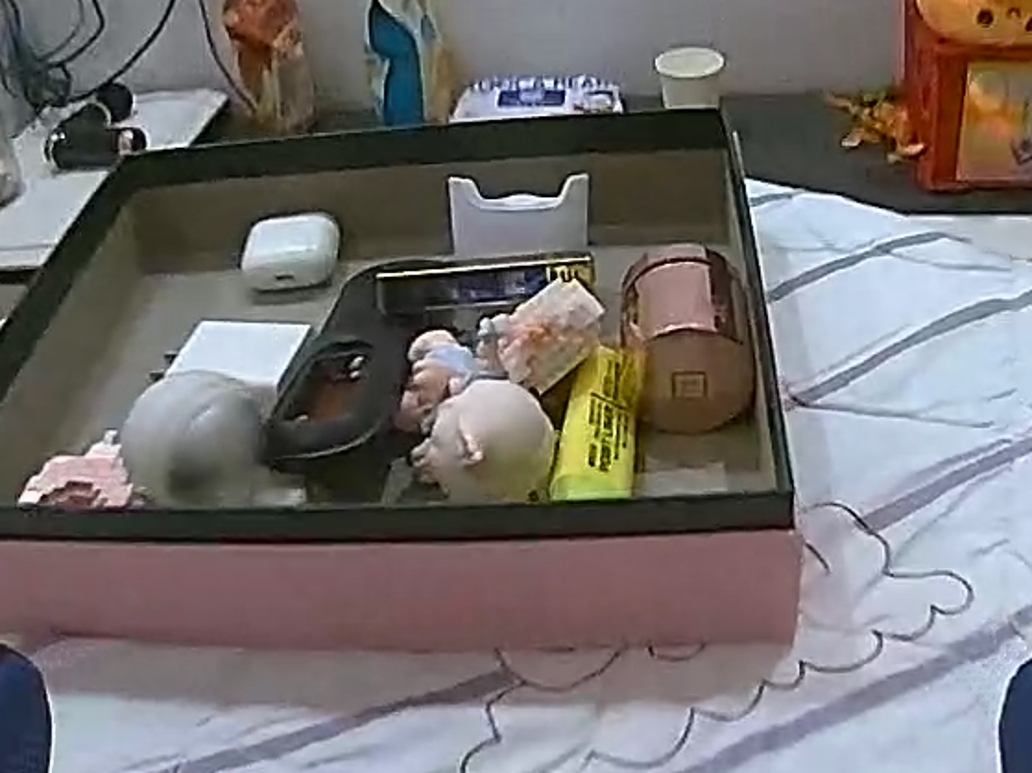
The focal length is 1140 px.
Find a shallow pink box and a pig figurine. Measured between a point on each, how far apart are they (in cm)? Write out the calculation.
Shallow pink box: pixel (355, 576), depth ≈ 32.4 cm
Pig figurine: pixel (488, 441), depth ≈ 34.8 cm
Gap across the image ≈ 5.3 cm
Depth gap = 34.8 - 32.4 = 2.4 cm
Total distance = sqrt(gap across the image^2 + depth gap^2) = sqrt(5.3^2 + 2.4^2) = 5.8 cm
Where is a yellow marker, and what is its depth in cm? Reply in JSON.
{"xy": [600, 425], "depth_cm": 37.9}
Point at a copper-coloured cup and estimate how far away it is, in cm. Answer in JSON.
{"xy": [689, 336], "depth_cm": 37.5}
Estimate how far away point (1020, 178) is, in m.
1.08
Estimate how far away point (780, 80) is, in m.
1.32
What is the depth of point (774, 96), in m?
1.31
